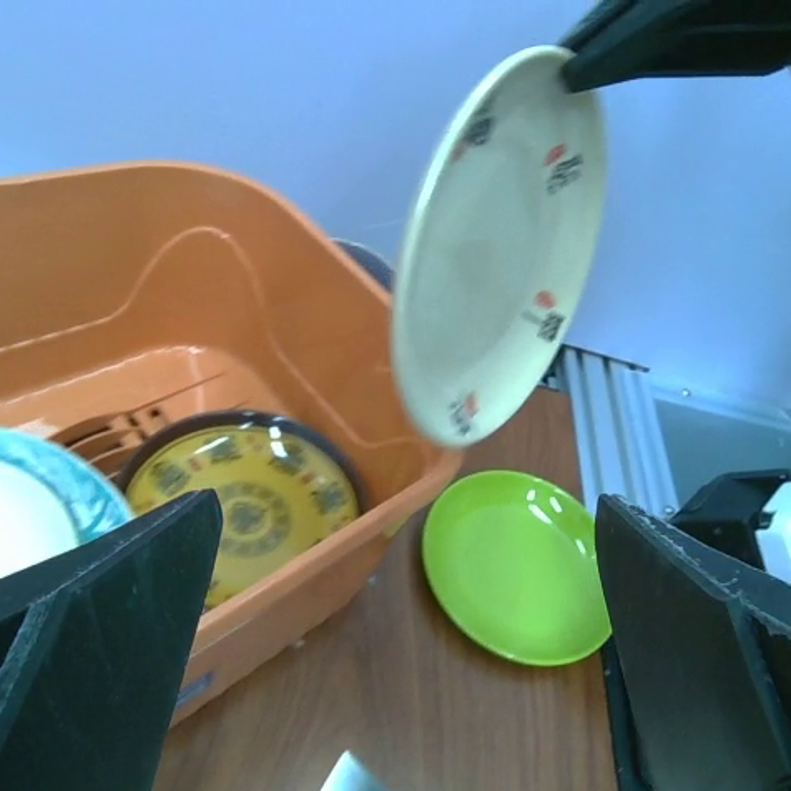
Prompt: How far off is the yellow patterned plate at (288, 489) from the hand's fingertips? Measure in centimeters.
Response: 29.1 cm

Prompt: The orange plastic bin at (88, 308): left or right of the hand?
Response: Left

